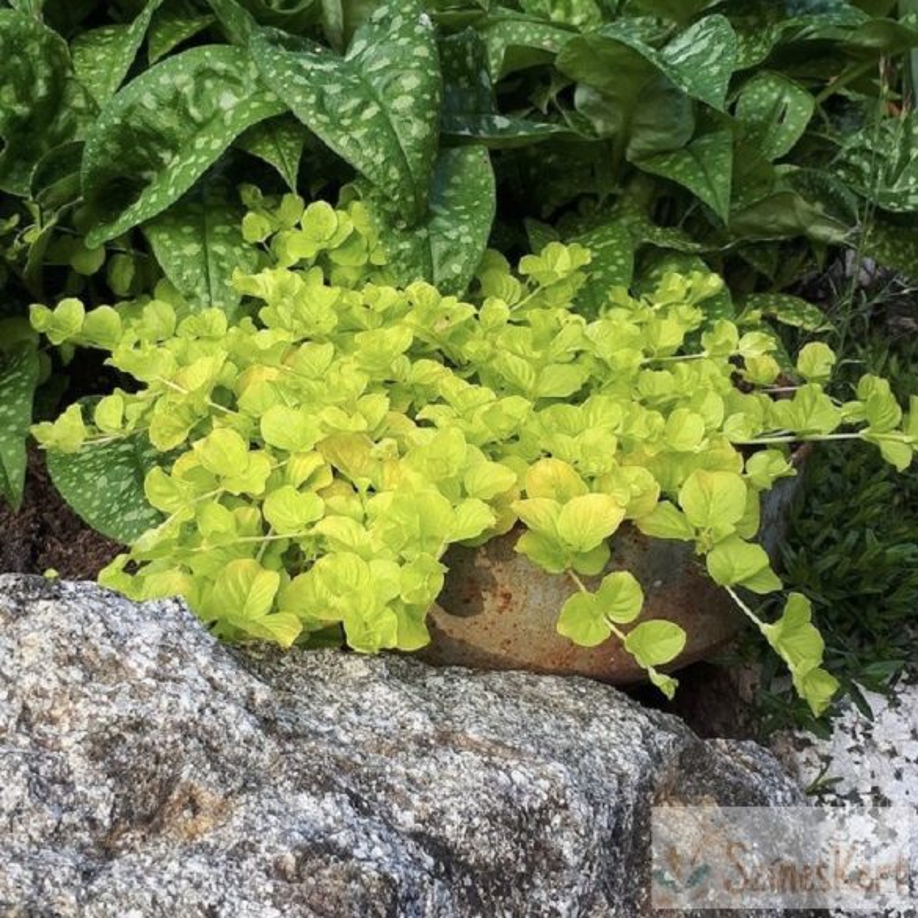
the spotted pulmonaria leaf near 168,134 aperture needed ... 5.8 cm.
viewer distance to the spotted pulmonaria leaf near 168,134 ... 99.2 cm.
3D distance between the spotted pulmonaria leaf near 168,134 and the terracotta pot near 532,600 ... 34.7 cm.
